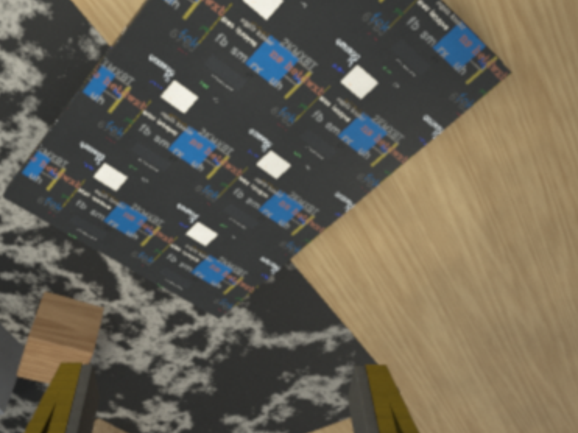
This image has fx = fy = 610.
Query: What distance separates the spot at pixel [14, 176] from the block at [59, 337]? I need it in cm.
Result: 10.5cm
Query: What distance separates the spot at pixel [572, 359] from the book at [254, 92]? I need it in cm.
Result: 32.1cm
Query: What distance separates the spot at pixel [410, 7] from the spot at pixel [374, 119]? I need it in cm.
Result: 5.8cm
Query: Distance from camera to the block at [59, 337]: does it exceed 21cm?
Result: Yes
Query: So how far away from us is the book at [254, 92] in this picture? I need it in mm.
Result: 297mm
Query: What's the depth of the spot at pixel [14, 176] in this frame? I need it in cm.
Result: 32.5cm
